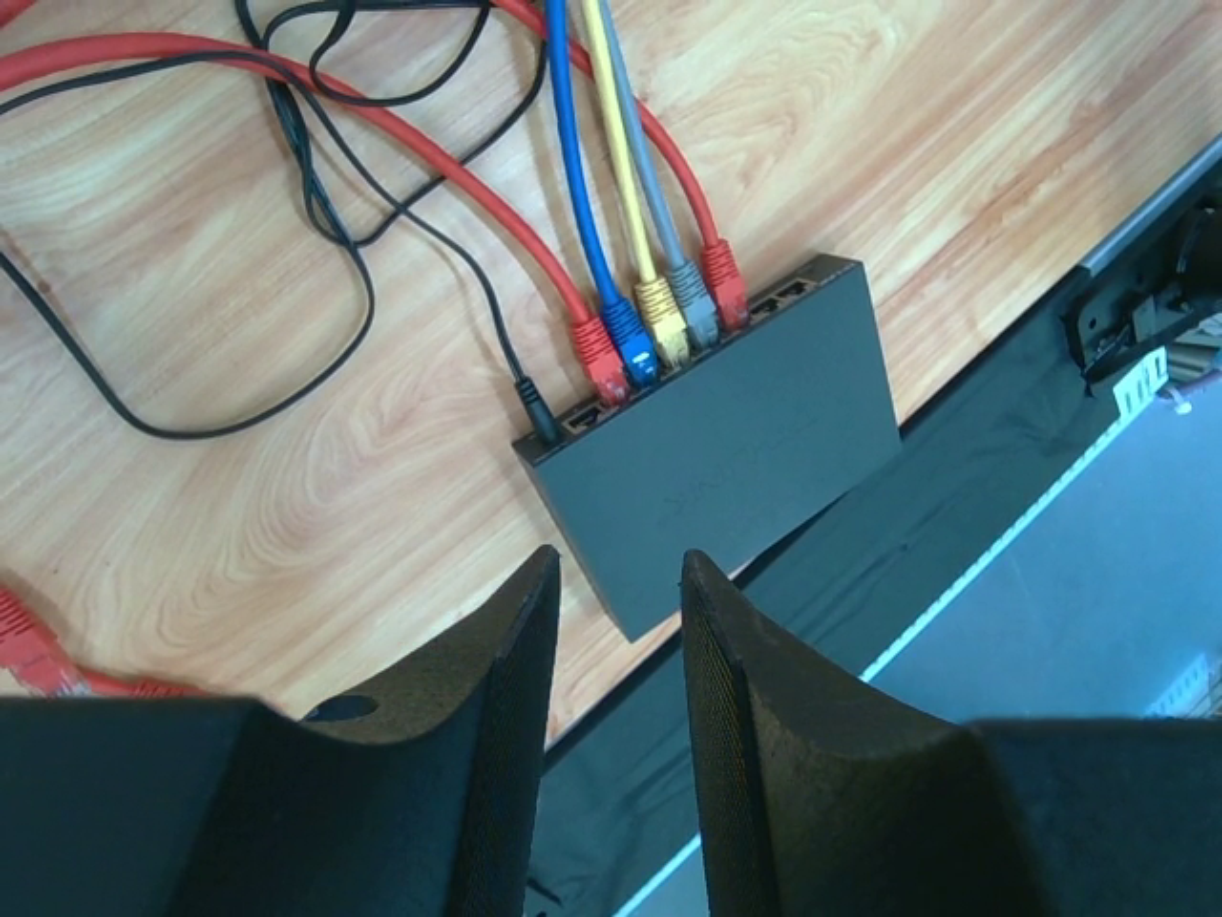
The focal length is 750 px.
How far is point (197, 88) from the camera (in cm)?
20.6
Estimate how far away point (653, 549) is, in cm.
30.8
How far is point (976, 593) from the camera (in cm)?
46.2
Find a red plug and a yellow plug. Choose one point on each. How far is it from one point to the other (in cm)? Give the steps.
Red plug: pixel (722, 276), depth ≈ 28.5 cm
Yellow plug: pixel (659, 310), depth ≈ 27.8 cm
Difference in the image plane ≈ 2.9 cm
Depth difference = 28.5 − 27.8 = 0.7 cm
Total distance = √(difference in the image plane² + depth difference²) = √(2.9² + 0.7²) = 3.0 cm
